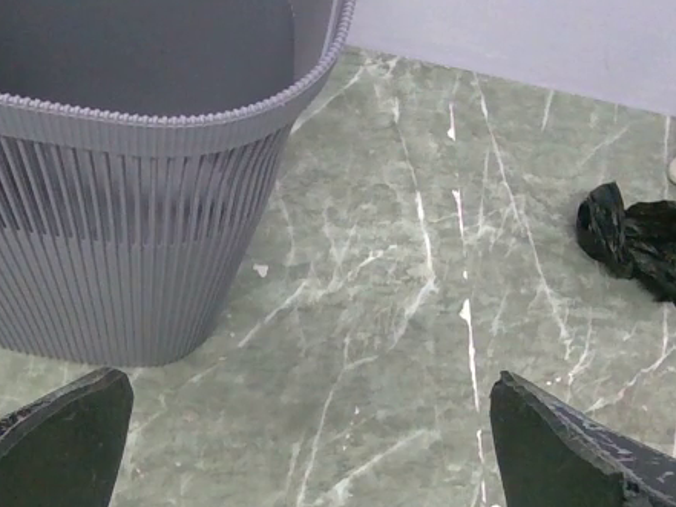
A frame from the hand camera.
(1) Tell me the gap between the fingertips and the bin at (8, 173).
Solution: 164 mm.
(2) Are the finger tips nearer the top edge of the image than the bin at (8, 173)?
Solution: No.
